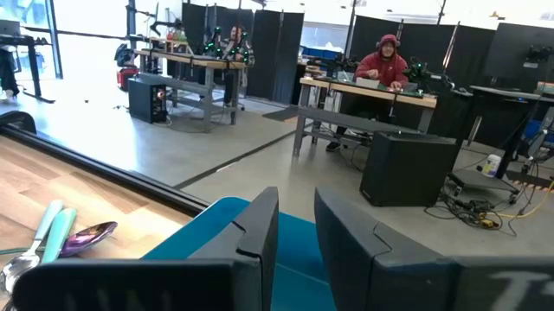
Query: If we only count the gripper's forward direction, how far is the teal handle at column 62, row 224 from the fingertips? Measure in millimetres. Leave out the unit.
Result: 186
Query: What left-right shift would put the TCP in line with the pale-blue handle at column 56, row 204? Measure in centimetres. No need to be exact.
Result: 30 to the left
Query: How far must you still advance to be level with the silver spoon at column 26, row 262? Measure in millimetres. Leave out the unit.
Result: 130
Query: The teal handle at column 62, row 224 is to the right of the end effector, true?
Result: no
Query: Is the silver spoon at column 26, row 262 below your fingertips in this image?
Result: yes
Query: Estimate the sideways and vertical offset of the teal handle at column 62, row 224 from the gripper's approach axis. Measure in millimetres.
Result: 265 to the left, 138 down
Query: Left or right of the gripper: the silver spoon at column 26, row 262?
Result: left
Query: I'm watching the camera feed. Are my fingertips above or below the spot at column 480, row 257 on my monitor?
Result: above
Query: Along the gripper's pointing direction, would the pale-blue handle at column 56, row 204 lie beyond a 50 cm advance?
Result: no
